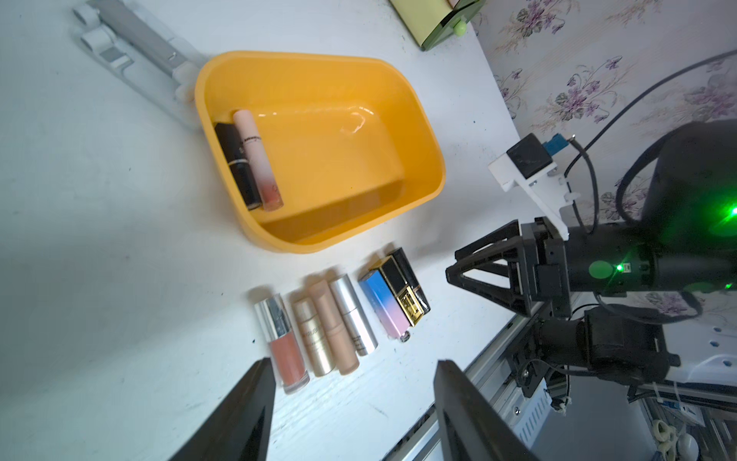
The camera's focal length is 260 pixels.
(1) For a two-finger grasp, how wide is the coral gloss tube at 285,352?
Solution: To fit around the coral gloss tube at 285,352, the fingers should spread 2.2 centimeters.
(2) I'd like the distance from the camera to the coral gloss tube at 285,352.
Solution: Looking through the camera, the coral gloss tube at 285,352 is about 21.2 centimeters away.
